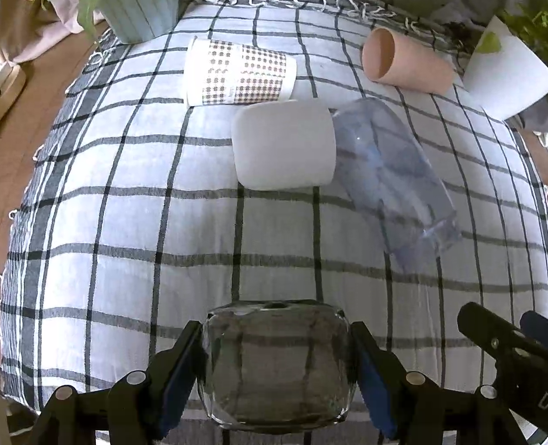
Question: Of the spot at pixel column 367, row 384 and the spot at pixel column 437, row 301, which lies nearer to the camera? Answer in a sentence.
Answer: Out of the spot at pixel column 367, row 384 and the spot at pixel column 437, row 301, closest to the camera is the spot at pixel column 367, row 384.

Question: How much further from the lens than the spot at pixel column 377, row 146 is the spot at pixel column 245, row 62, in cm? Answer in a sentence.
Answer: Along the optical axis, the spot at pixel column 245, row 62 is offset behind the spot at pixel column 377, row 146 by 2.8 cm.

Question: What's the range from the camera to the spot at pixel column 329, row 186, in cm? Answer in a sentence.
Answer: The camera sees the spot at pixel column 329, row 186 at a depth of 21.7 cm.

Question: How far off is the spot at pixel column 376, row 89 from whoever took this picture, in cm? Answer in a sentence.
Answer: The camera's distance to the spot at pixel column 376, row 89 comes out to 27.5 cm.

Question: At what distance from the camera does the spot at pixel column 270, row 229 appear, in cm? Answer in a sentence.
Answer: The spot at pixel column 270, row 229 sits 20.0 cm from the camera.

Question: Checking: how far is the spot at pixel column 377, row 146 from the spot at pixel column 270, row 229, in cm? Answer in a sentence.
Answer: From the spot at pixel column 377, row 146 to the spot at pixel column 270, row 229 it is 9.8 cm.

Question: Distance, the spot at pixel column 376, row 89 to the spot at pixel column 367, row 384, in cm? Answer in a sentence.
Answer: Going straight from the spot at pixel column 376, row 89 to the spot at pixel column 367, row 384 covers 30.7 cm.

